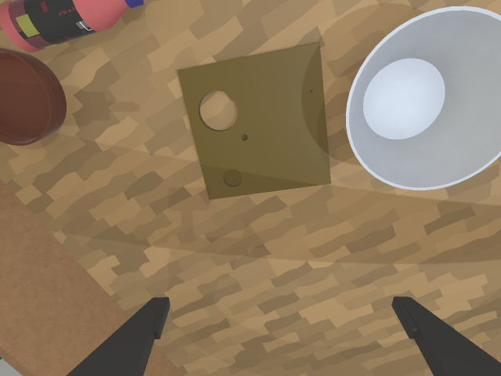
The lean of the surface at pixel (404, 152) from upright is 26 deg.
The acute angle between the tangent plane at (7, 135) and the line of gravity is 5 deg.
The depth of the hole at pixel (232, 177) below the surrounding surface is 0.6 cm.
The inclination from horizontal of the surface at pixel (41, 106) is 0 deg.
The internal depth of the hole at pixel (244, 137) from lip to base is 0.8 cm.
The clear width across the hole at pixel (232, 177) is 2.9 cm.
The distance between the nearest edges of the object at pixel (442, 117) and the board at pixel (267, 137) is 4.0 cm.
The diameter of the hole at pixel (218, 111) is 5.4 cm.
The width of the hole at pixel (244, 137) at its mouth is 0.9 cm.
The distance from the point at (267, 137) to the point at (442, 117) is 22.6 cm.
